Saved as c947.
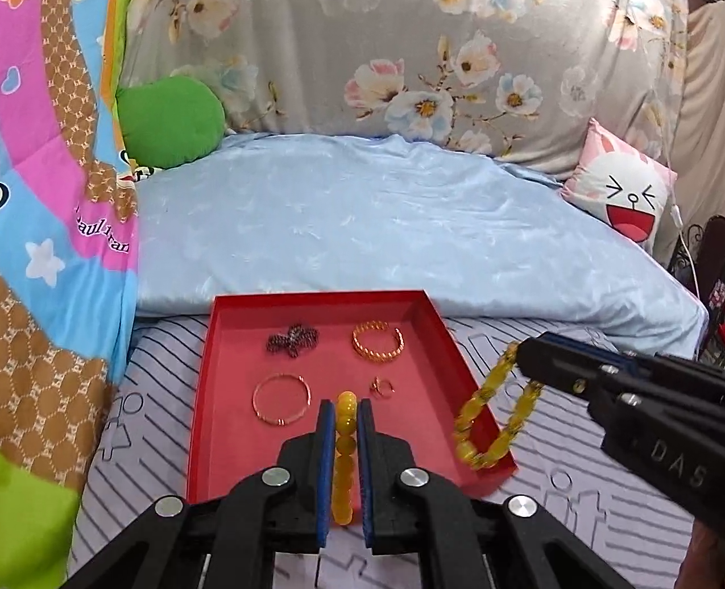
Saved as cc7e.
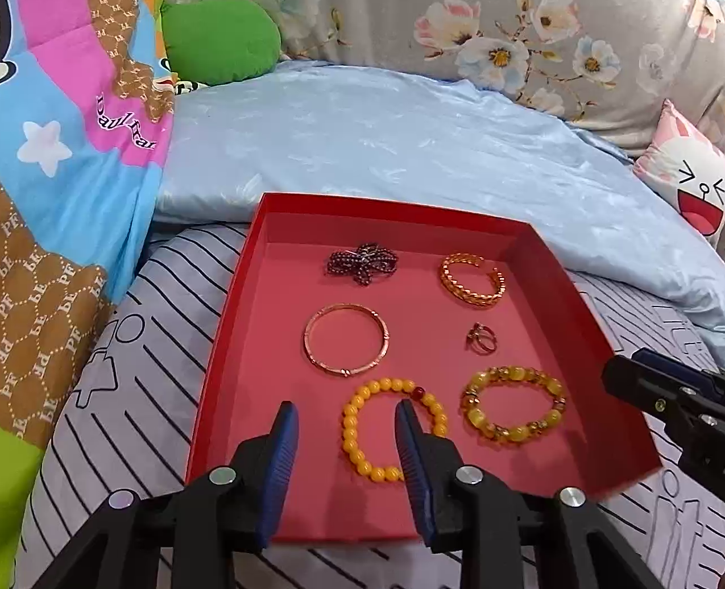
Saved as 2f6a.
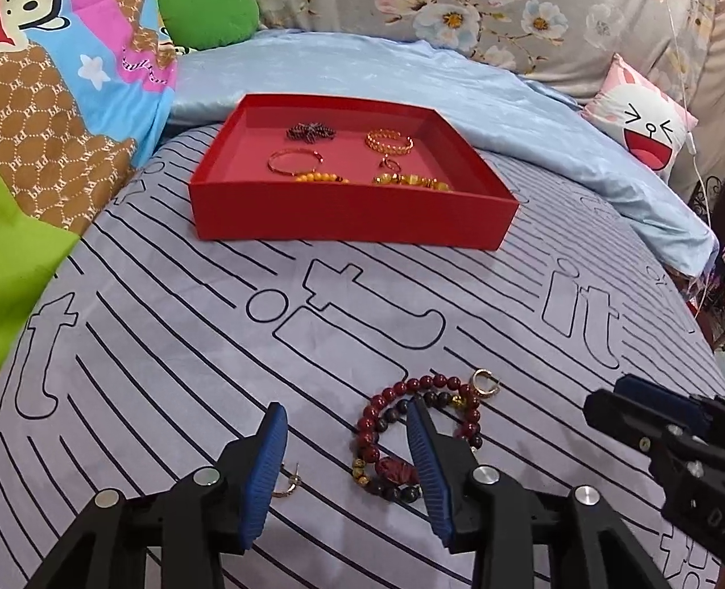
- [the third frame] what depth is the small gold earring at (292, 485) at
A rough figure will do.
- About 14 cm.
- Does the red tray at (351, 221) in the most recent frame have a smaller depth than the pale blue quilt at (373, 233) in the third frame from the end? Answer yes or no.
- Yes.
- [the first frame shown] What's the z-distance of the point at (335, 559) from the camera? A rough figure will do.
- About 20 cm.
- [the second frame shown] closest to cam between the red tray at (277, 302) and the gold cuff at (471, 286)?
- The red tray.
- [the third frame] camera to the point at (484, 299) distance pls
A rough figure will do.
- About 24 cm.
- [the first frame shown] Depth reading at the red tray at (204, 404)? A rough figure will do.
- About 27 cm.
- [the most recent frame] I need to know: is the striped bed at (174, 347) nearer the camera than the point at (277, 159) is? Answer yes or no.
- Yes.
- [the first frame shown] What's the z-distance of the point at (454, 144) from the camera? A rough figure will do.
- About 110 cm.
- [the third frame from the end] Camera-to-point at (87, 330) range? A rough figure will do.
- About 30 cm.
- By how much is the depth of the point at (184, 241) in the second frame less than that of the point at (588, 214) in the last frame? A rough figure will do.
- 11 cm.
